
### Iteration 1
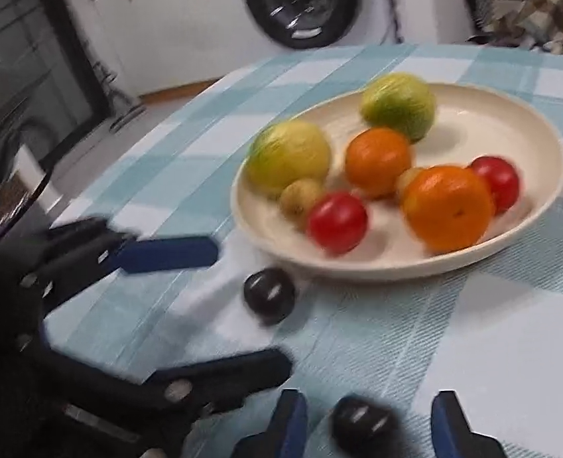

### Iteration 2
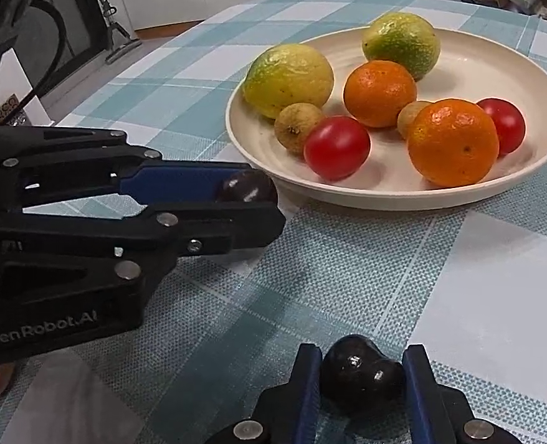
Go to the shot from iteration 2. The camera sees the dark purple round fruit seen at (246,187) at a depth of 6.1 in.
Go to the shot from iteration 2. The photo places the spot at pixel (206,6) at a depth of 66.9 in.
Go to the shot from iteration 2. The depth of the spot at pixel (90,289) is 3.4 in.
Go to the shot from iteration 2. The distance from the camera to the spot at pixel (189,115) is 11.3 in.
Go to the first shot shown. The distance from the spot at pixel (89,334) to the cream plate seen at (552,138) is 12.2 in.
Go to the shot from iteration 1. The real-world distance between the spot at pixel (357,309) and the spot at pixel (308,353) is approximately 1.2 in.
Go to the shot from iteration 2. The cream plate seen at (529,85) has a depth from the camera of 7.5 in.
